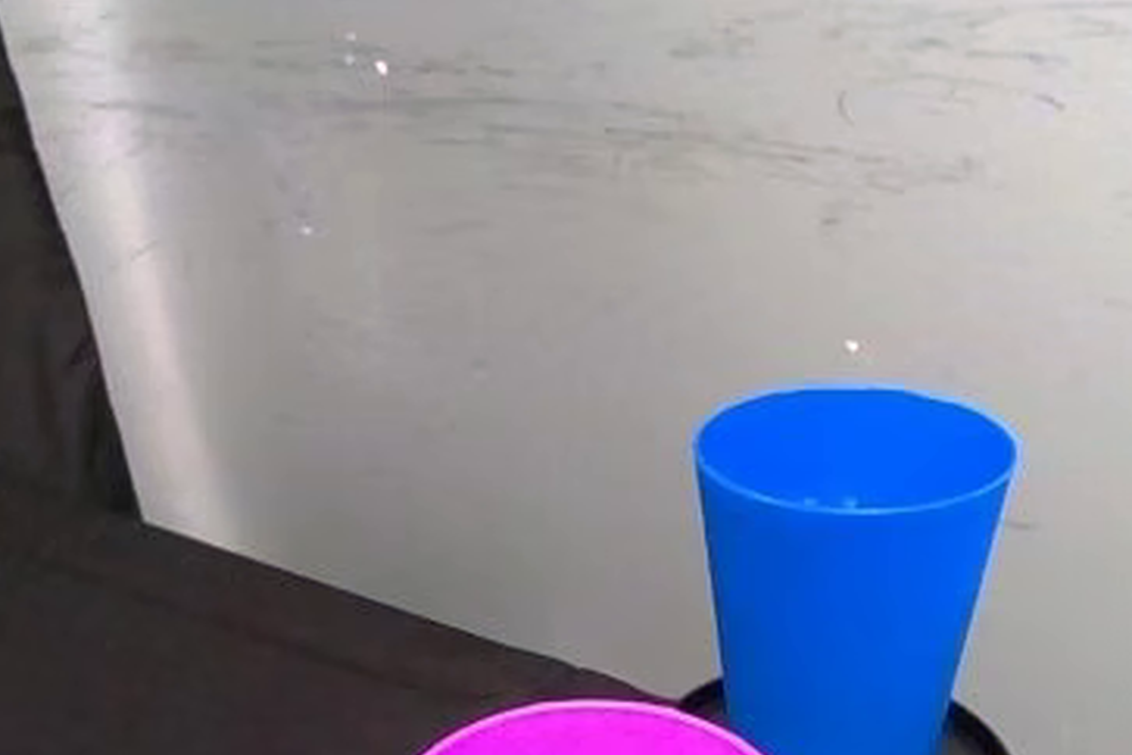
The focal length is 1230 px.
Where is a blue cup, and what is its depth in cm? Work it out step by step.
Position in the image: (862, 647)
Opposite edges: (710, 564), (966, 634)
Apparent size = √((966 − 710)² + (634 − 564)²) = 265 px
Real size ≈ 5.2 cm
Depth = focal length × real size / apparent size = 1230 × 5.2 / 265 = 24.1 cm
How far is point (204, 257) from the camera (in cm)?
92.7
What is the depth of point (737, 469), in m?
0.263
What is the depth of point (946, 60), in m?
0.576
